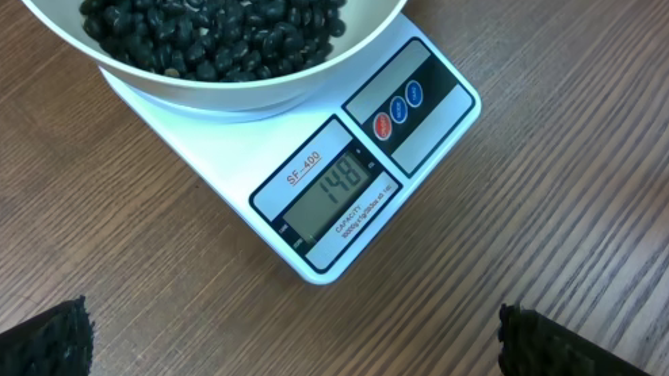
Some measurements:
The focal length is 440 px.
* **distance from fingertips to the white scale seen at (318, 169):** 0.14m
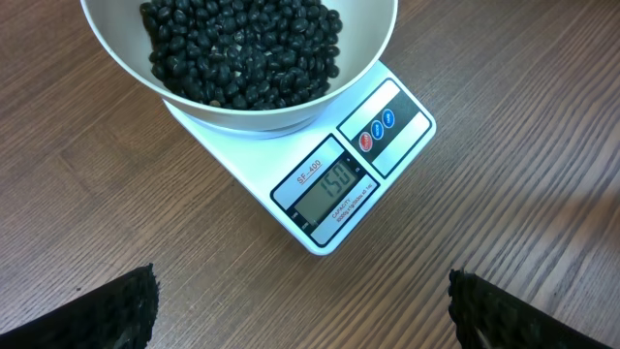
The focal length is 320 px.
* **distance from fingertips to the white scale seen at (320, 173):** 0.14m
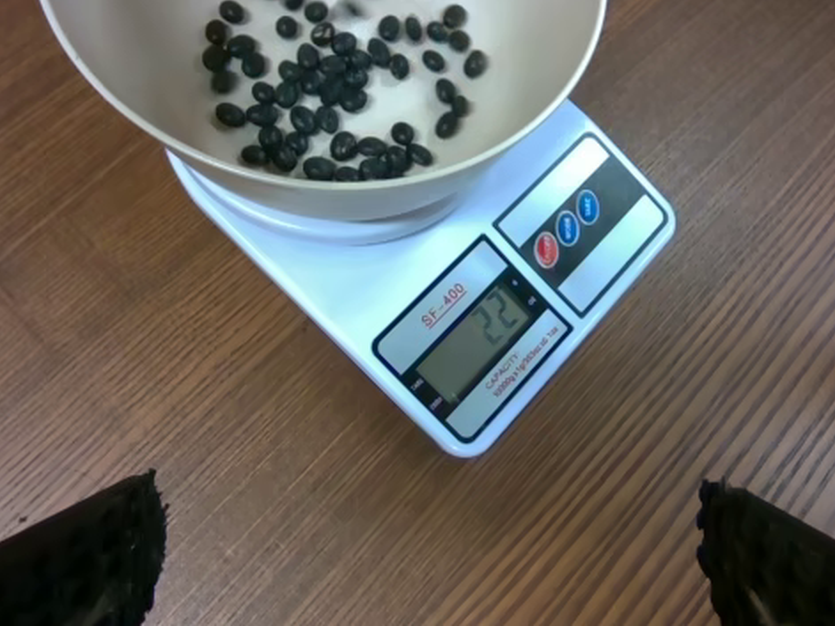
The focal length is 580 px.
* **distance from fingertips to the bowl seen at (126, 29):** 0.19m
